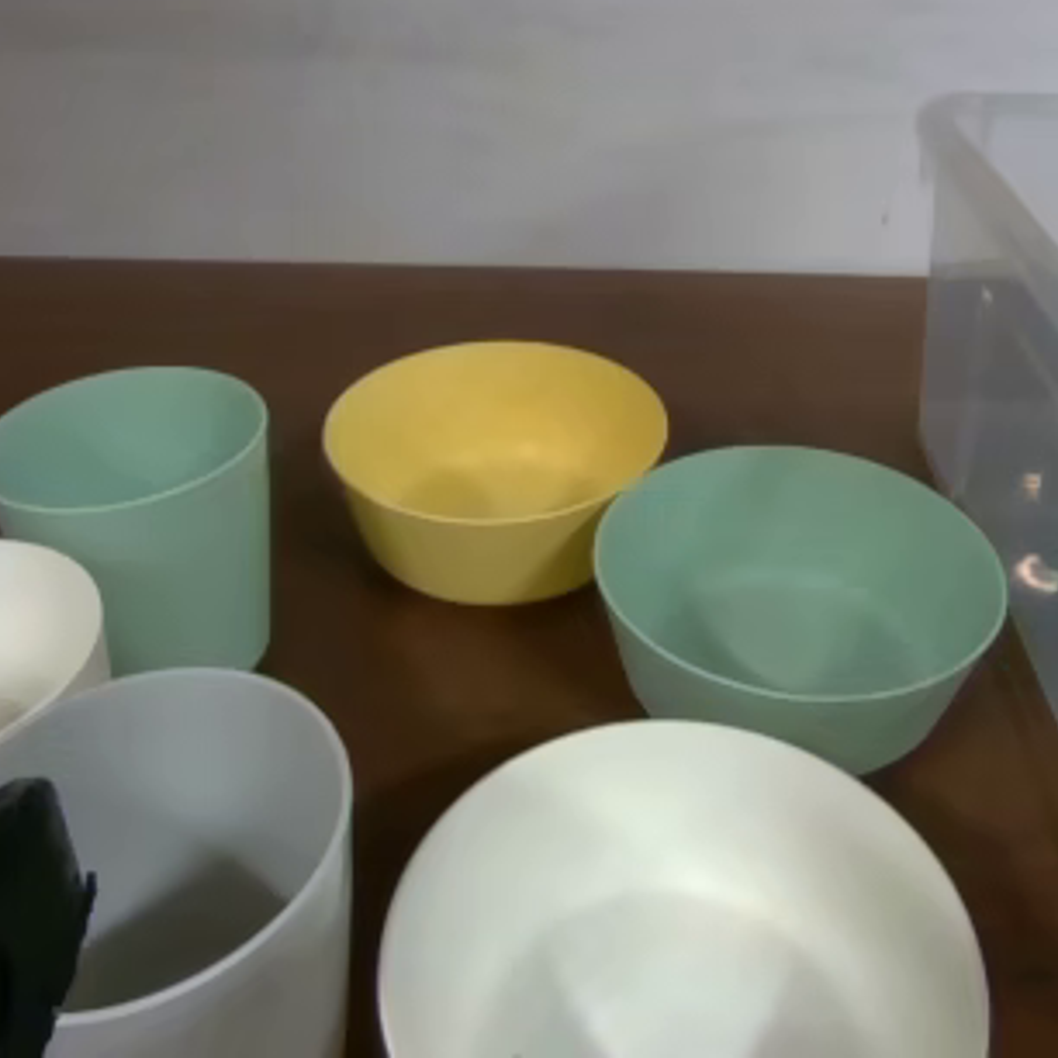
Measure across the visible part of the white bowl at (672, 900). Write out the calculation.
Actual size ≈ 11.7 cm
Opposite edges: (399, 890), (952, 890)
Size in pixels = 952 - 399 = 553 px
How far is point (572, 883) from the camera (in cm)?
26.7
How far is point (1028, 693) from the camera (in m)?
0.353
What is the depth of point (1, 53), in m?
0.574
